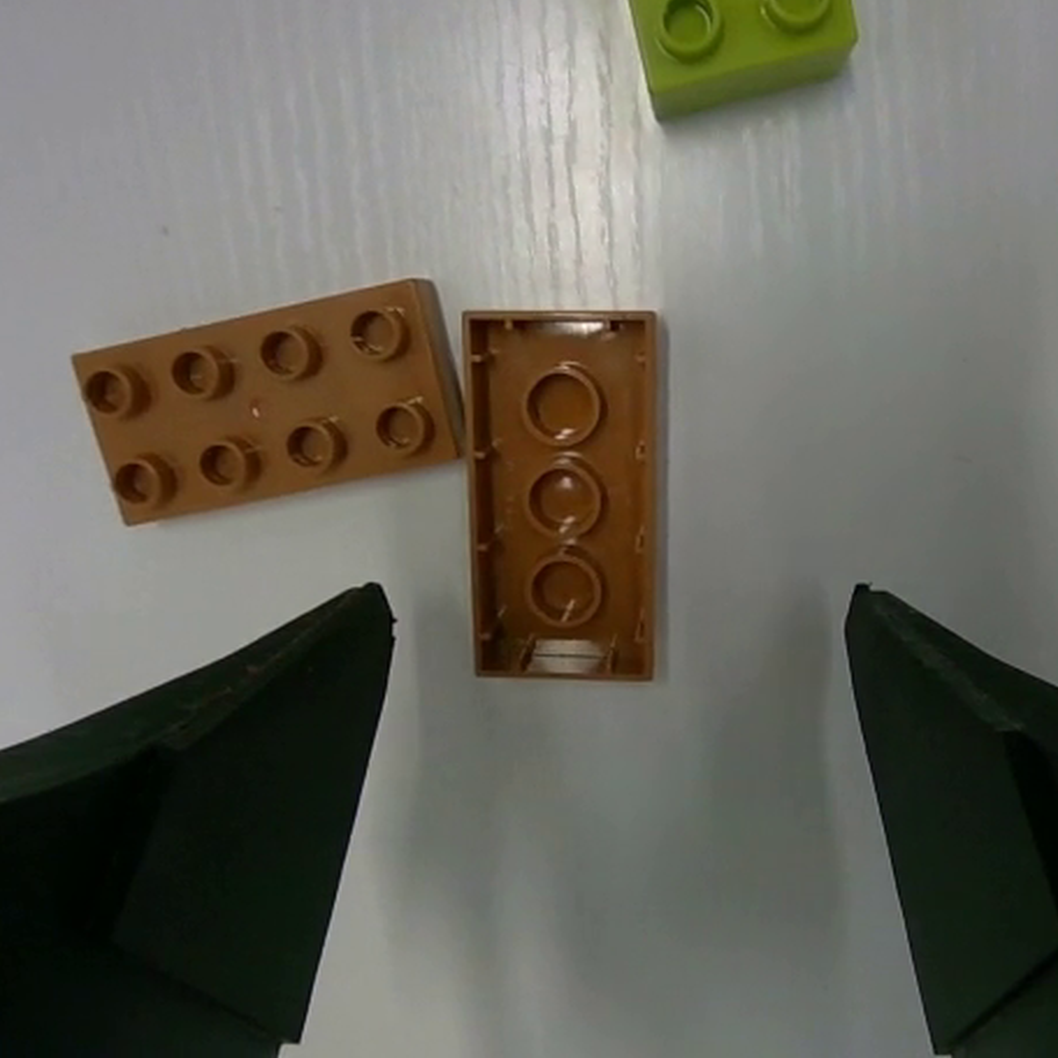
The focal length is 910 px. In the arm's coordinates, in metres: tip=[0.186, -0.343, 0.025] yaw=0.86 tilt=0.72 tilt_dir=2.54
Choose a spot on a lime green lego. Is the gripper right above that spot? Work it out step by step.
Lime green lego: pixel (736, 19)
Spot straight below the gripper: (624, 597)
Error right in the image ≈ 0.020 m
Error up in the image ≈ 0.090 m
Image right, in the arm's axes = (cos(yaw), sin(yaw)) = (cos(0.86), sin(0.86)) = (0.652, 0.758)
Image up, in the arm's axes = (-sin(yaw), cos(yaw)) = (-0.758, 0.652)
Move = error right * image right + error up * image up = 0.020 * (0.652, 0.758) + 0.090 * (-0.758, 0.652) = (-0.055, 0.074) m
New position = tip + move = (0.186, -0.343) + (-0.055, 0.074) = (0.131, -0.269) m
Length of the move = sqrt((-0.055)^2 + 0.074^2) = 0.092 m
Lined up (within 0.02 m)? 0.092 >= 0.02, so no
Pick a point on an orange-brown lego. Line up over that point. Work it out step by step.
Orange-brown lego: pixel (325, 390)
Spot straight below the gripper: (624, 597)
Error right in the image ≈ -0.050 m
Error up in the image ≈ 0.036 m
Image right, in the arm's axes = (cos(yaw), sin(yaw)) = (cos(0.86), sin(0.86)) = (0.652, 0.758)
Image up, in the arm's axes = (-sin(yaw), cos(yaw)) = (-0.758, 0.652)
Move = error right * image right + error up * image up = -0.050 * (0.652, 0.758) + 0.036 * (-0.758, 0.652) = (-0.060, -0.014) m
New position = tip + move = (0.186, -0.343) + (-0.060, -0.014) = (0.126, -0.357) m
Length of the move = sqrt((-0.060)^2 + (-0.014)^2) = 0.062 m
Lined up before the move (within 0.02 m)? 0.062 >= 0.02, so no
